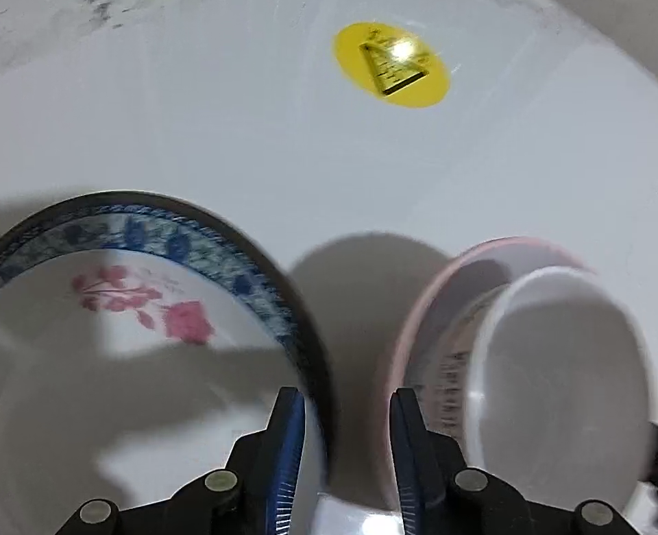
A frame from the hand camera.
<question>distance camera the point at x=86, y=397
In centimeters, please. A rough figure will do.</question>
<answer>17 centimeters</answer>
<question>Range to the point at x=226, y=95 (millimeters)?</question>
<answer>252 millimeters</answer>
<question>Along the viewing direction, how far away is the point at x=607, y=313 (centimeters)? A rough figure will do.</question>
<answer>15 centimeters</answer>
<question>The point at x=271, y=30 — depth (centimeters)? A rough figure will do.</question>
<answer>28 centimeters</answer>
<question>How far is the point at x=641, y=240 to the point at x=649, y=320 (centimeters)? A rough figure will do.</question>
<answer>8 centimeters</answer>
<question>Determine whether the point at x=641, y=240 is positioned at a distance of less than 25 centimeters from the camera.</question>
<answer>No</answer>
